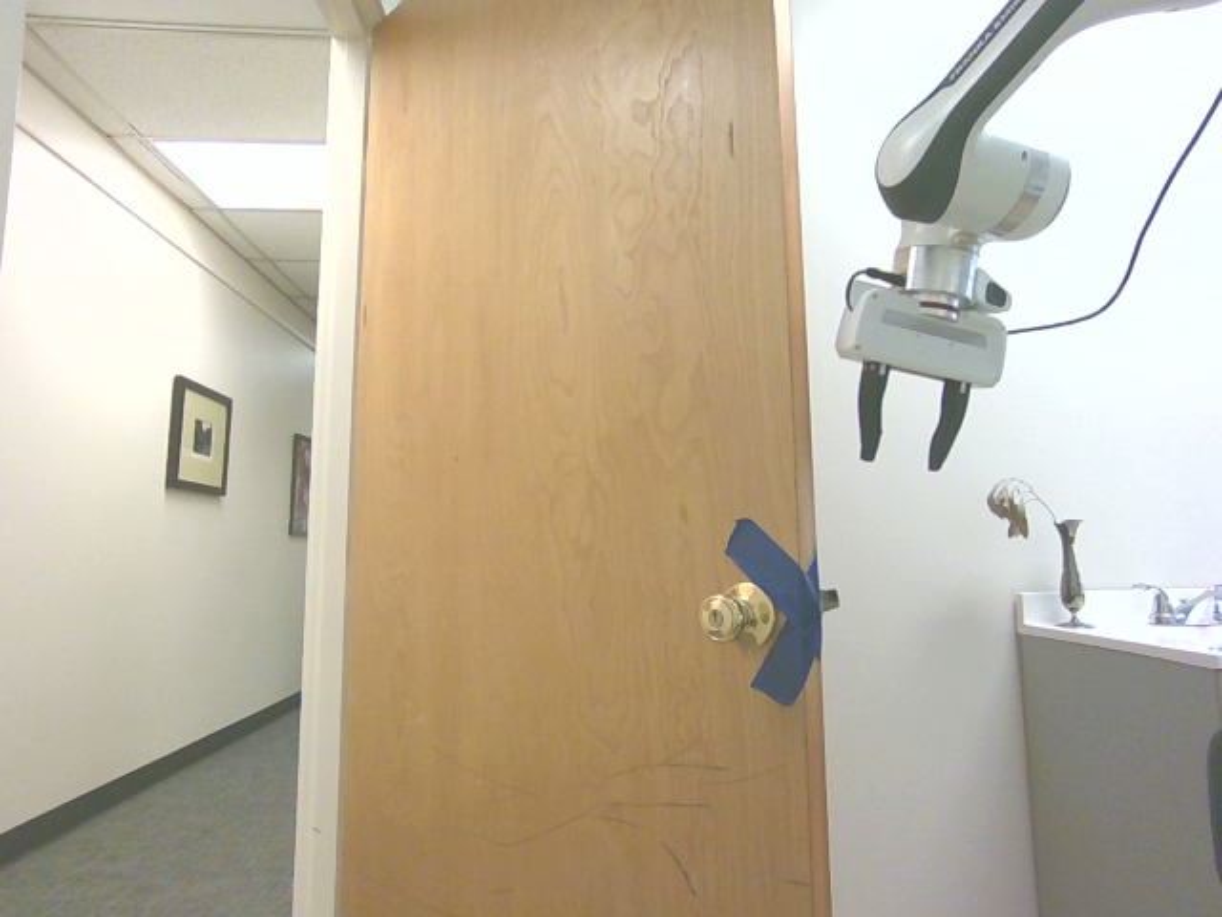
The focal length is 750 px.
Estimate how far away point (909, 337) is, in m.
0.771
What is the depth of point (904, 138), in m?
0.664
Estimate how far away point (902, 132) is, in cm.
66.8
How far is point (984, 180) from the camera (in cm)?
65.7
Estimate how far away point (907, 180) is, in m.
0.662
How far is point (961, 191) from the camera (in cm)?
66.0
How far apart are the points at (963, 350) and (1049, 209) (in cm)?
15.9
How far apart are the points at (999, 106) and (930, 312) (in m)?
0.212
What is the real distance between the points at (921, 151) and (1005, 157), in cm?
7.7
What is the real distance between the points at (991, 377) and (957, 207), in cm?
21.4
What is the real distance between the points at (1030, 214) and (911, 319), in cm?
14.0
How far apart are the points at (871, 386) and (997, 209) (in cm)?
19.6
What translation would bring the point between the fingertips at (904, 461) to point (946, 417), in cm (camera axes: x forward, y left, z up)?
0.6, -4.7, 4.7
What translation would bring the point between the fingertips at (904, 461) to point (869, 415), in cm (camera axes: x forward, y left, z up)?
-2.1, 4.4, 4.8
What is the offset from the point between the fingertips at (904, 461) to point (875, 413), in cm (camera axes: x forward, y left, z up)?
-2.6, 4.0, 4.9
